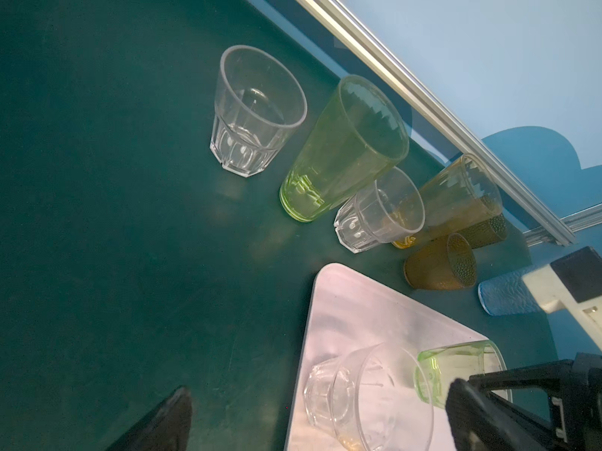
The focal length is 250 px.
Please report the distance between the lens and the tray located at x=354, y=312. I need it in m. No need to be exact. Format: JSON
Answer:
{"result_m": 0.30}
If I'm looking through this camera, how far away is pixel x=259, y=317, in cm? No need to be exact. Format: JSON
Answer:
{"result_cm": 24}
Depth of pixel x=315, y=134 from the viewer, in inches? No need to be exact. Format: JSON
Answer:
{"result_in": 9}
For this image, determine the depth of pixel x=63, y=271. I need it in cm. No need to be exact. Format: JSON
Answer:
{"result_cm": 19}
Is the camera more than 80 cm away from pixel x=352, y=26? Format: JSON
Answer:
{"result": false}
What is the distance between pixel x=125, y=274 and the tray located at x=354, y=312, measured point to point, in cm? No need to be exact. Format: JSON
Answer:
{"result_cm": 23}
